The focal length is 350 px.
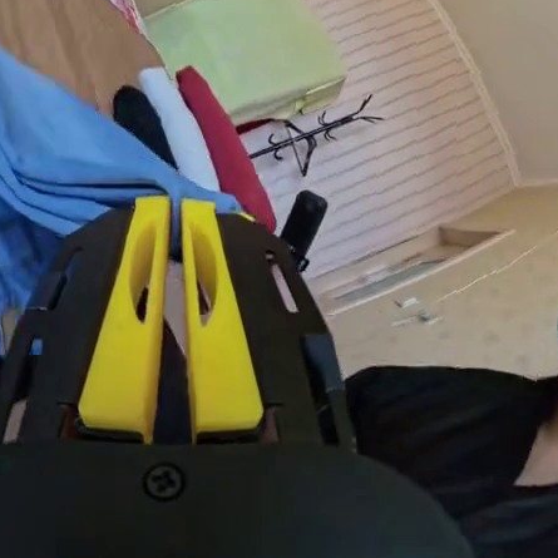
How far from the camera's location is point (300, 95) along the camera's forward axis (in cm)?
255.5

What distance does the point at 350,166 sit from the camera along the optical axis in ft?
9.894

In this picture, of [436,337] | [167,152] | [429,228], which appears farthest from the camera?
[429,228]

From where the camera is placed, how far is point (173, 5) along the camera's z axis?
213.9 centimetres

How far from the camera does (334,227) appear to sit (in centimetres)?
313.7

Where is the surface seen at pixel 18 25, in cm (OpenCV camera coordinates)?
(-38.3, -38.1, 33.8)

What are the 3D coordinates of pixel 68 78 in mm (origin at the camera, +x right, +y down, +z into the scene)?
(-366, -355, 480)

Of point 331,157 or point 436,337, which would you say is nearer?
point 436,337

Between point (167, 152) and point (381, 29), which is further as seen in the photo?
point (381, 29)

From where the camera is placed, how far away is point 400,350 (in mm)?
1553

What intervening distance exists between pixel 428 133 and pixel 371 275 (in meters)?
1.391

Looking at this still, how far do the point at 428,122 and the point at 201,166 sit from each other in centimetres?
301.7

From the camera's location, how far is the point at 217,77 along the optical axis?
2.306 m

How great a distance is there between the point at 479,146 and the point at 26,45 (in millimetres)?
3716

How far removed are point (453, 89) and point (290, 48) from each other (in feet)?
5.627

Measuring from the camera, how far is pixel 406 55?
9.409 feet

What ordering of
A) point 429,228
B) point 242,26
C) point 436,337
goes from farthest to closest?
point 429,228 → point 242,26 → point 436,337

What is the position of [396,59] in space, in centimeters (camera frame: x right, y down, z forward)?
(122.5, -194.4, 286.8)

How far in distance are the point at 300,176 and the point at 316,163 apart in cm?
18.1

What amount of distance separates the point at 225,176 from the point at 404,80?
298.3 cm

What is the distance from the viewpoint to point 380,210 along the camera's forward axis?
123.20 inches

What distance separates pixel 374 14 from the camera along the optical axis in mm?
2760

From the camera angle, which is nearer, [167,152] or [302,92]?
[167,152]
